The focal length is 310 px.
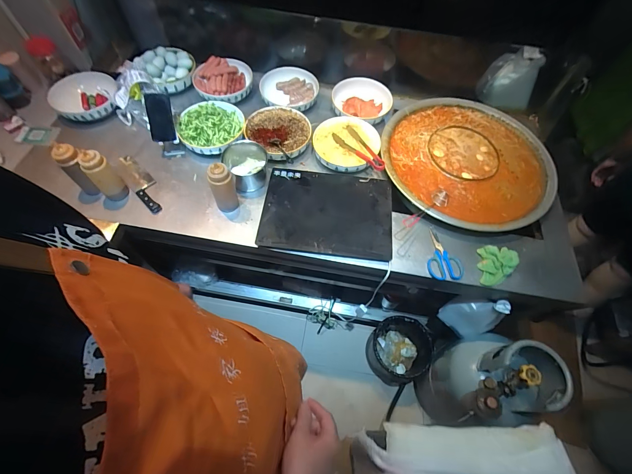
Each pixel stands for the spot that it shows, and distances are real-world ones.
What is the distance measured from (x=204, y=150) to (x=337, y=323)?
1.042 metres

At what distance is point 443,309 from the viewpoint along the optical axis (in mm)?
1153

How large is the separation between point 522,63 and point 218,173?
111.7cm

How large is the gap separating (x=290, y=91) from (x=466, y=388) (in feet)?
4.169

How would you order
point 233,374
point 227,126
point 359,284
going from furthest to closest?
point 359,284 > point 227,126 > point 233,374

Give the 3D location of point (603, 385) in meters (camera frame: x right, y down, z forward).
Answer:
(1.387, 0.717, 1.477)

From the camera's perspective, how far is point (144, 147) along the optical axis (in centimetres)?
106.7

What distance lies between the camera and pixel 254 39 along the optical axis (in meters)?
1.211

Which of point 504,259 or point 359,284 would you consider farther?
point 359,284

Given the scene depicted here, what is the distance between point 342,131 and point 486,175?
1.668 feet

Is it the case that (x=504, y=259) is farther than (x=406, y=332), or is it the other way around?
(x=406, y=332)

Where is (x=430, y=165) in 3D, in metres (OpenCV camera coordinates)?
(0.390, -0.242, 1.039)

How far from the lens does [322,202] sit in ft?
3.153

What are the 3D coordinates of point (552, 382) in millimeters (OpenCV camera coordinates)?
(712, 437, 920)

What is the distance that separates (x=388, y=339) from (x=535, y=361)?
59.6 cm

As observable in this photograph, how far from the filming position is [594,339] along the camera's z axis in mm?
1552

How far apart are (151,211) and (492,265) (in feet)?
3.387

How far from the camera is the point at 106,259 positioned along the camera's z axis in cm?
28.3

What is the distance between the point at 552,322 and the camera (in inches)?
66.69

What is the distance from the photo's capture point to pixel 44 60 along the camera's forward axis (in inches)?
42.78

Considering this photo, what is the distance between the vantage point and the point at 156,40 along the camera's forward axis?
127.7 centimetres

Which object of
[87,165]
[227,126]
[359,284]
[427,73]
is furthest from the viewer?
[427,73]

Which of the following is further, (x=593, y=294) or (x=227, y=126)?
(x=593, y=294)
